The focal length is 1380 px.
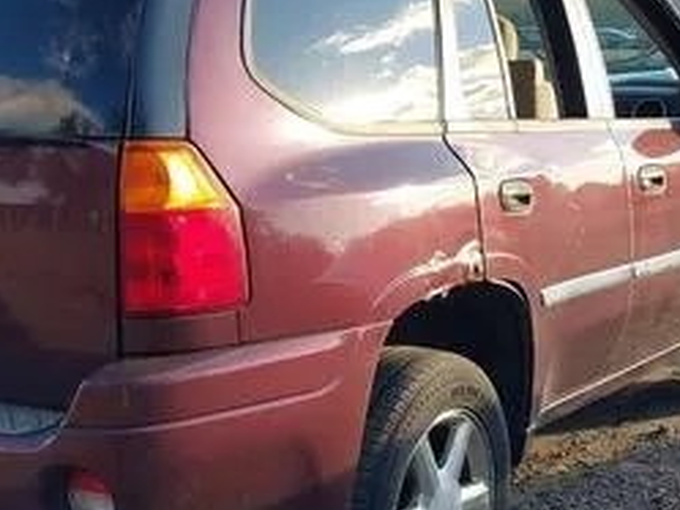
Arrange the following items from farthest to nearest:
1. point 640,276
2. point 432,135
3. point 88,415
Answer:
point 640,276 > point 432,135 > point 88,415

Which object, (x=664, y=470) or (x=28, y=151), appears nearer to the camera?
(x=28, y=151)

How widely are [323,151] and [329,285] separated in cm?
30

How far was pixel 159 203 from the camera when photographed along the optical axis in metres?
2.70

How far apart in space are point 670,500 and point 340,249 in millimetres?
2214

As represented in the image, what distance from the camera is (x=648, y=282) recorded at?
4.48 metres

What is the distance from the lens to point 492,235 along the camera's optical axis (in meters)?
3.57

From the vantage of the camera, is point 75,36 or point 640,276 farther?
point 640,276

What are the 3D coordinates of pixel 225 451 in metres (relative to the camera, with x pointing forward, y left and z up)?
(2.78, 0.23, -0.40)

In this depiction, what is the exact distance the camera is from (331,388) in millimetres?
3025

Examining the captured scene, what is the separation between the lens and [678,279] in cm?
472

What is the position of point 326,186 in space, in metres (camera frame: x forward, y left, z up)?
(3.02, 0.03, 0.15)

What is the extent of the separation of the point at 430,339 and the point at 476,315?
0.16 m

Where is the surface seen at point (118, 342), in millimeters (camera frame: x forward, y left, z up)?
(2711, 438, -173)

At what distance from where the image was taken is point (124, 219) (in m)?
2.69

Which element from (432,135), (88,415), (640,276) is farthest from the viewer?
(640,276)

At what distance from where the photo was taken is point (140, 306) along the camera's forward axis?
2699mm

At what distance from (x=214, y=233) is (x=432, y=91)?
1008mm

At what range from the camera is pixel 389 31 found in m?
3.46

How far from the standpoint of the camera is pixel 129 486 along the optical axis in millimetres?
2650

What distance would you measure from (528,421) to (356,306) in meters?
1.05

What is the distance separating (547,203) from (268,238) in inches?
48.3

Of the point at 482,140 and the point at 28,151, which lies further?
the point at 482,140
